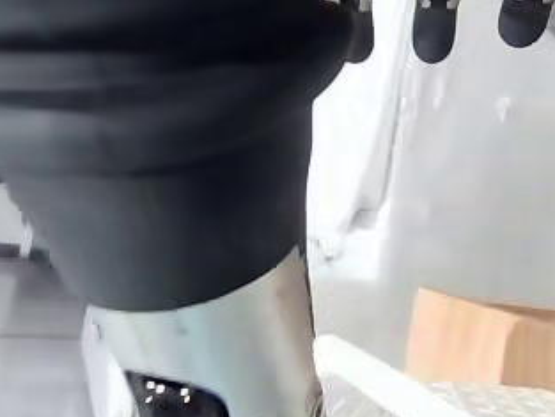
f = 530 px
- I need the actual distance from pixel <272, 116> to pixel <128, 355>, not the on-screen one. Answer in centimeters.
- approx. 3.3 cm
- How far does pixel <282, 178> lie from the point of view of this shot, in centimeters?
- approx. 6.3 cm
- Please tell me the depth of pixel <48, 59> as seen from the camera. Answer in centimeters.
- approx. 5.3 cm
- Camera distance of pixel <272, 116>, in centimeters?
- approx. 5.8 cm
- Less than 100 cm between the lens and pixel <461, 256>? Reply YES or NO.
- YES
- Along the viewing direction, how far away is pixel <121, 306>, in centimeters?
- approx. 6.5 cm
